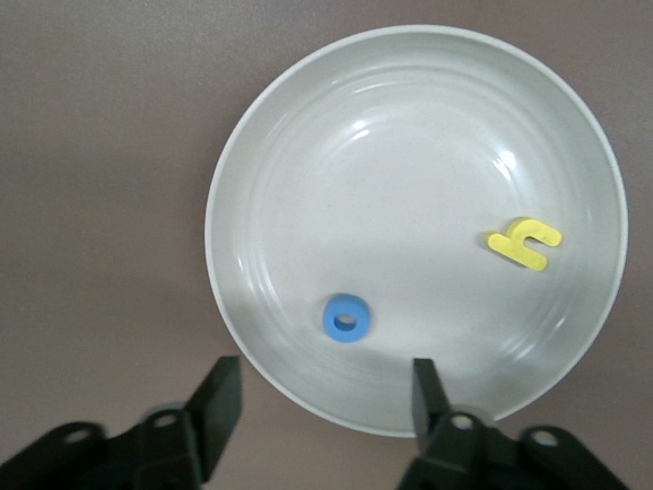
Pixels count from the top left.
(1) Does the hand have to go higher or lower in its camera image to point at the plate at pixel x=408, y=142?
A) down
B) up
Solution: B) up
(2) Is the plate still farther away than 29 millimetres along the line the tool tip is pointing?
A) Yes
B) No
Solution: A) Yes
(3) So is the plate left of the fingers, or right of them?
A) left
B) right
Solution: B) right
